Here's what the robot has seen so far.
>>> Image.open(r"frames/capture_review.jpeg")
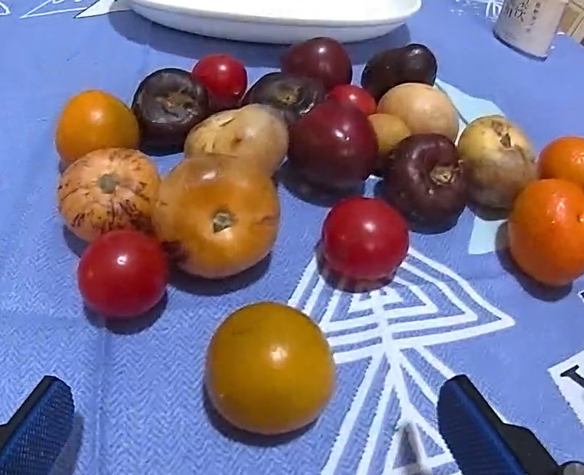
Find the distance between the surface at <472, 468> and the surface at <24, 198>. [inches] 7.9
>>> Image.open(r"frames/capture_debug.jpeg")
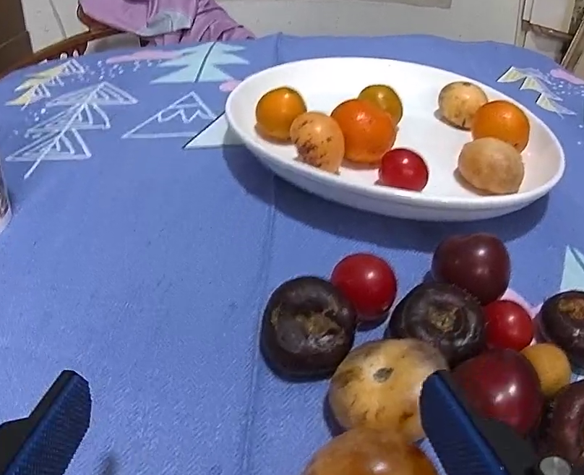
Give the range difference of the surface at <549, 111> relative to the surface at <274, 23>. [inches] -33.1
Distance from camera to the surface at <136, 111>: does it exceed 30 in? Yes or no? no
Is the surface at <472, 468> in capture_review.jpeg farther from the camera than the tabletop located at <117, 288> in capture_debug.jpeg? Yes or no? no
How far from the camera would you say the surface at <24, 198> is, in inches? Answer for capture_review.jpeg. 6.9
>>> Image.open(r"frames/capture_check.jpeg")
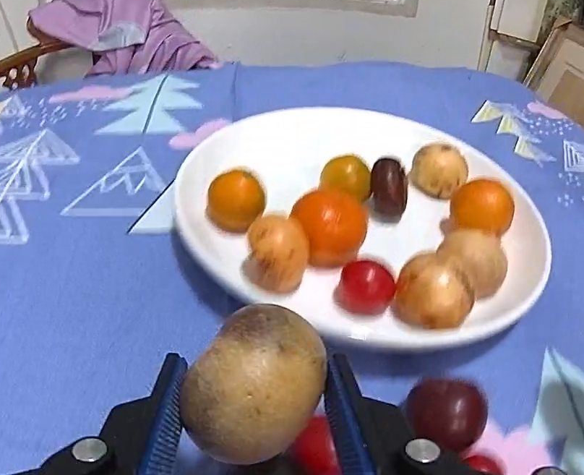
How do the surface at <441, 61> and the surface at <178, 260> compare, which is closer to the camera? surface at <178, 260>
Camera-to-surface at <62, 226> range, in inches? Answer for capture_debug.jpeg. 10.0
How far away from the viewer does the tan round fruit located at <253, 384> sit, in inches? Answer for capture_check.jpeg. 3.8
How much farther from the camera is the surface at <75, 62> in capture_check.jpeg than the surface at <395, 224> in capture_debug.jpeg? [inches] 33.8
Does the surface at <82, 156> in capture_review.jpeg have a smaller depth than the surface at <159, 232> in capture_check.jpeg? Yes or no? yes
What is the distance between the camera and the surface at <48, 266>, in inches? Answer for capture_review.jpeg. 6.1
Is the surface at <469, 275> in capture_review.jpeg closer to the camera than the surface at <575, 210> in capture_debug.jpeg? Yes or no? yes
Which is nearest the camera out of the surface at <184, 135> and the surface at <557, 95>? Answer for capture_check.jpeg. surface at <184, 135>
